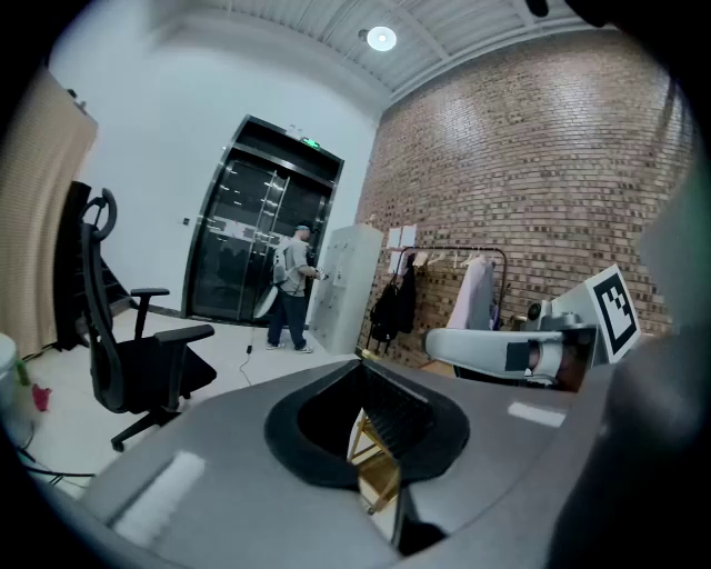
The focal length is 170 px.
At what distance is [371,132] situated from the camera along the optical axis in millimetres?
3009

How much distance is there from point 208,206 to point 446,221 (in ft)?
10.10

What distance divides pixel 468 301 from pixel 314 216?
2.67 meters

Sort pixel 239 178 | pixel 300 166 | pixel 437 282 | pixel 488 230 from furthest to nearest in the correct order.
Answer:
1. pixel 300 166
2. pixel 239 178
3. pixel 437 282
4. pixel 488 230

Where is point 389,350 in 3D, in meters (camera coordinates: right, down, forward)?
(0.398, 0.851, 1.937)

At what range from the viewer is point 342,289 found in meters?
2.21

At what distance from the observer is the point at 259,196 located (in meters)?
2.23

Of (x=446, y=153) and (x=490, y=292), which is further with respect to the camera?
(x=446, y=153)

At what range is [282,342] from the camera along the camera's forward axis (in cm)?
214.5

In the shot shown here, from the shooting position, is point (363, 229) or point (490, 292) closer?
point (490, 292)

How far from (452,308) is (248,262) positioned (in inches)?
108.38

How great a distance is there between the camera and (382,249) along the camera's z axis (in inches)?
92.70

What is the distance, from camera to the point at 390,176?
248.6cm

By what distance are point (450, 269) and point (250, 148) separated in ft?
10.27

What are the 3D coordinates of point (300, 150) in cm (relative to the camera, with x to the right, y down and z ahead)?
(-95.8, -222.8, 236.8)

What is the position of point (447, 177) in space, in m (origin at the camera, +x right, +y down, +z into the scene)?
(1.072, -1.231, 1.667)

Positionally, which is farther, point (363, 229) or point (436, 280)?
point (363, 229)

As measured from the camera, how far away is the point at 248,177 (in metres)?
2.06

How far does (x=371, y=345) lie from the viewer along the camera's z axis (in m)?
2.19

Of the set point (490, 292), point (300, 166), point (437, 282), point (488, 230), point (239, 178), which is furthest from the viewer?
point (300, 166)

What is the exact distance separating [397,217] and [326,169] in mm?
1662

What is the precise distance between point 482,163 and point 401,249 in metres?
1.38

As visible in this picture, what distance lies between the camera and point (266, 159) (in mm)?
2037
